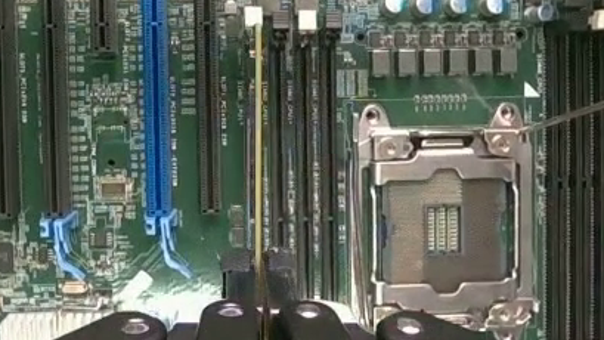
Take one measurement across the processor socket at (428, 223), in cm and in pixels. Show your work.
Physical span ≈ 7.7 cm
Edges: (349, 224), (532, 222)
Apparent span = sqrt((532 - 349)^2 + (224 - 222)^2) = 183 px
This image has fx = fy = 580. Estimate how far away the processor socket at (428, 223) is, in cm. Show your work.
Depth = focal length * physical span / apparent span = 580 * 7.7 / 183 = 24.4 cm
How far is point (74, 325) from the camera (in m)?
0.235
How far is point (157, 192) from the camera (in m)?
0.231
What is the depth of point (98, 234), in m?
0.238
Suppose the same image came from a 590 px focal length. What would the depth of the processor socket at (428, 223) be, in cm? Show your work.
Depth = focal length * physical span / apparent span = 590 * 7.7 / 183 = 24.8 cm
